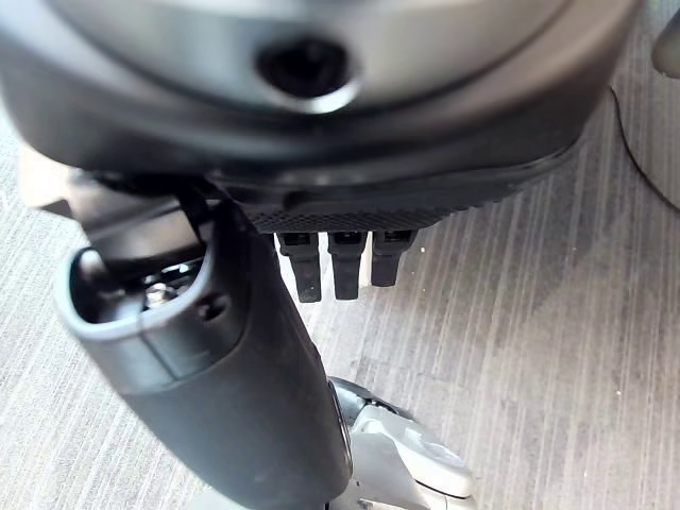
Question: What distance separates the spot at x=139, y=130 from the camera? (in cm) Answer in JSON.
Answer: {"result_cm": 5.0}

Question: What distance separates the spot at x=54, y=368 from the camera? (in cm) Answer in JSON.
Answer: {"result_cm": 64.9}

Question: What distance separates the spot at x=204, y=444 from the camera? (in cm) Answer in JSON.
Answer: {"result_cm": 7.5}

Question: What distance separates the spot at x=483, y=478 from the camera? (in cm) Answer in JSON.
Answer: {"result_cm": 55.5}

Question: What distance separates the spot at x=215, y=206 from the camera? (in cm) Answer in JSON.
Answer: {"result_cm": 6.7}

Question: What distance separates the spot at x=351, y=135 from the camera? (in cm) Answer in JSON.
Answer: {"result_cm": 5.6}

